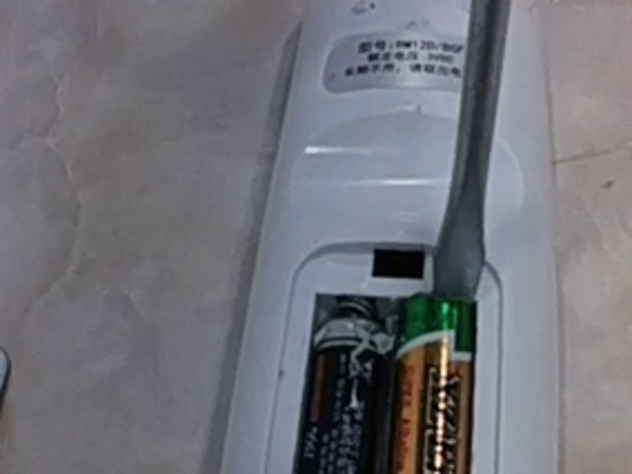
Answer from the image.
Which object lies further away from the lens, the point at <23, 321> or the point at <368, 232>?
the point at <23, 321>

Need the farther of the point at <239, 27> and the point at <223, 194> from the camera.
the point at <239, 27>

Let me know the depth of the point at <194, 179>. Answer in cm.
14.4cm

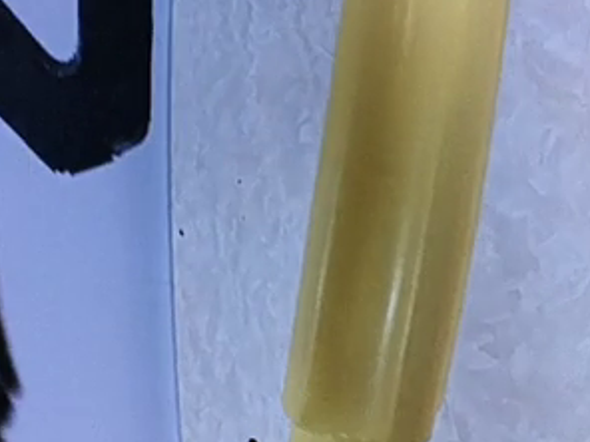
Which object lies further away from the lens, the point at <154, 233> or the point at <541, 427>?
the point at <154, 233>

Let me know the depth of the point at <511, 399>. Answer in cm.
33.4cm

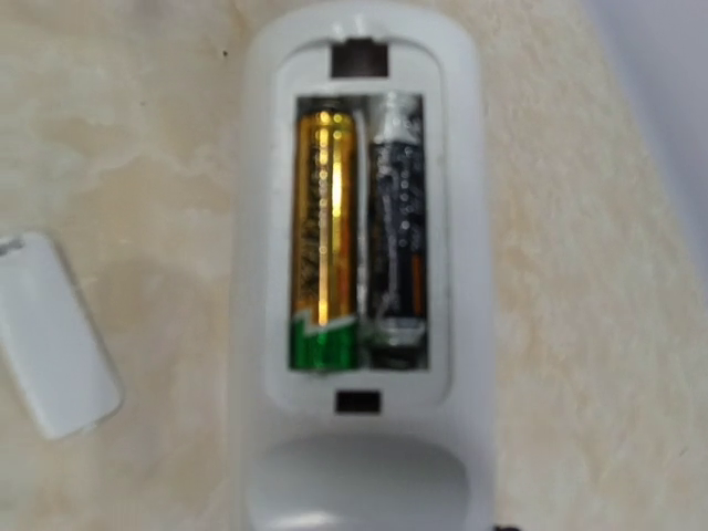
Which object lies further away from the lens, the point at <631, 233> or the point at <100, 476>?
the point at <631, 233>

Let me know the depth of the point at <16, 447>. Answer in cm.
14.6cm

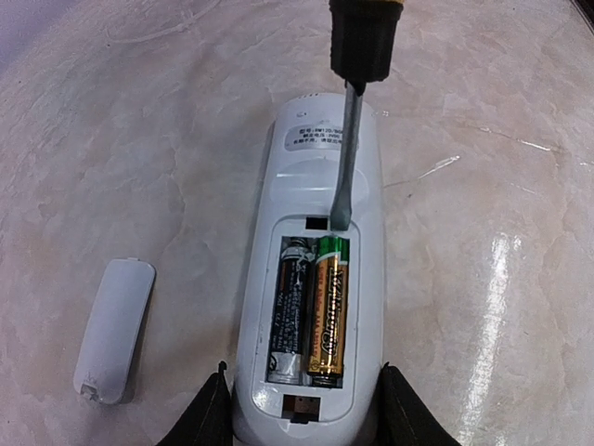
Which object lies further away from the lens, the point at <264, 360> or the point at <72, 23>?
the point at <72, 23>

Let me know the depth of the point at <187, 386>. Answer in cm.
10.4cm

